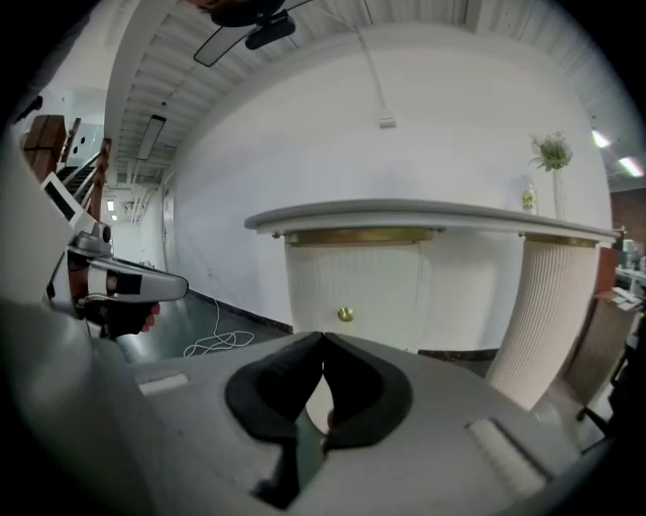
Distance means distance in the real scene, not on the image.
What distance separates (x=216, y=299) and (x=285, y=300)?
1.050 meters

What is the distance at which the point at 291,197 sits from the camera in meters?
0.909

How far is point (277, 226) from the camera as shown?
0.698 feet

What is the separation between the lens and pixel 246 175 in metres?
1.046

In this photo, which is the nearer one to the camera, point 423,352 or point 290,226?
point 290,226

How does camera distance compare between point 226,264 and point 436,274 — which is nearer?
point 436,274

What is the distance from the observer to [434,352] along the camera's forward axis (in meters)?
0.669

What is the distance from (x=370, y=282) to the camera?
0.778ft

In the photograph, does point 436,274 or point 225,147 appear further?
point 225,147

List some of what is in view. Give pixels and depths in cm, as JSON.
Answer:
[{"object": "drawer", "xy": [352, 277], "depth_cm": 24.1}]

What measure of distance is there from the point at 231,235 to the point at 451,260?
155.7 centimetres

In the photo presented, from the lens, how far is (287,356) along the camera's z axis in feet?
0.241

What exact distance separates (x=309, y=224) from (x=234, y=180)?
52.79 inches

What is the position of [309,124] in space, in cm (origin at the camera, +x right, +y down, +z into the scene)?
(-9.3, -85.7, 78.5)

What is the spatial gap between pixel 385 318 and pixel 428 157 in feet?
2.612

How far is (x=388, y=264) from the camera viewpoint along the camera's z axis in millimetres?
234

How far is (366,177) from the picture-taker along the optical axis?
0.715 m

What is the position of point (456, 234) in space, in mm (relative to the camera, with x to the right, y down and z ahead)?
(627, -112, 579)
